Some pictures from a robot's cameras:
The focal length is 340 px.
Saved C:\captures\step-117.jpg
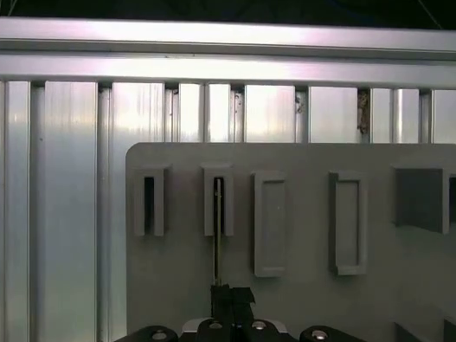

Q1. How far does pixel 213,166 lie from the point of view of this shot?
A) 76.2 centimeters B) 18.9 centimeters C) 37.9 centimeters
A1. B)

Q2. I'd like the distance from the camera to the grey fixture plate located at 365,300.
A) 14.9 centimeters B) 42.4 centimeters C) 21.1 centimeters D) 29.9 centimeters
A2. C)

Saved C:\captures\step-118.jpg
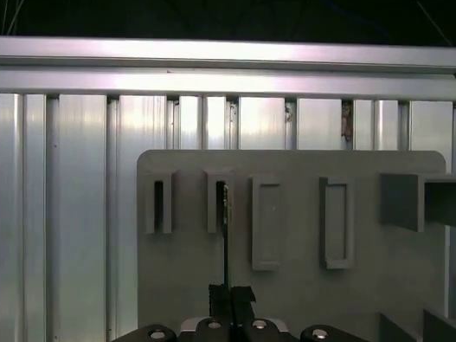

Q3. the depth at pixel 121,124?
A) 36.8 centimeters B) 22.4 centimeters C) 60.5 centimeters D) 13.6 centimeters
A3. B)

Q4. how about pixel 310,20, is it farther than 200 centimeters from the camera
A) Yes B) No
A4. B)

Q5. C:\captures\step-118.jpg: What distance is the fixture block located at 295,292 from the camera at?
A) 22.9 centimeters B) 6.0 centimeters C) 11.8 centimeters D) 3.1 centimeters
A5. A)

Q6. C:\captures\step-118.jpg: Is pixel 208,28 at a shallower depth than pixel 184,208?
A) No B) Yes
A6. A)

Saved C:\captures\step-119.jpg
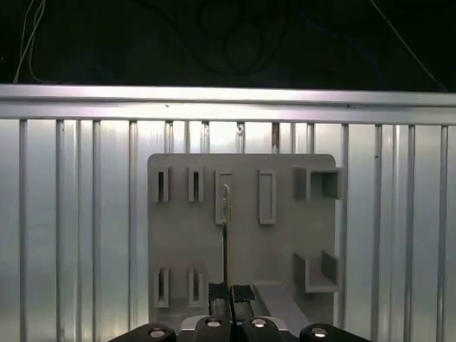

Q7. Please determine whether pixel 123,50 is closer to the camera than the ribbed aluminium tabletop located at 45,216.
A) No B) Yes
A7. A)

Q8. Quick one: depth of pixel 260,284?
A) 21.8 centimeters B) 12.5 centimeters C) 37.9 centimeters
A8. C)

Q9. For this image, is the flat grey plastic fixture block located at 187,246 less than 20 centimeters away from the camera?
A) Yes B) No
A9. B)

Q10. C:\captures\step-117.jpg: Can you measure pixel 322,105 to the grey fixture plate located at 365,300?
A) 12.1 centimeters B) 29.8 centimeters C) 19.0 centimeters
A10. A)

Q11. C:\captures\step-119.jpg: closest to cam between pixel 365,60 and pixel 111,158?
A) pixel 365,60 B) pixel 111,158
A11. B)

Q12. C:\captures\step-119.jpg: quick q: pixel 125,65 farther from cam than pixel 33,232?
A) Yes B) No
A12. A)

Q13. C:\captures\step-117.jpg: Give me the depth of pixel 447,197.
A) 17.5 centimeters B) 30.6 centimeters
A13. A)

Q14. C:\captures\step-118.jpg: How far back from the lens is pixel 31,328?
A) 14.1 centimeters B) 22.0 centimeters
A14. B)

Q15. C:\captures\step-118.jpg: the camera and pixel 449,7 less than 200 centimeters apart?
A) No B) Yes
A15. B)

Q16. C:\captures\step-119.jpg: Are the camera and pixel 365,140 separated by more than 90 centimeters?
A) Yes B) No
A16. B)

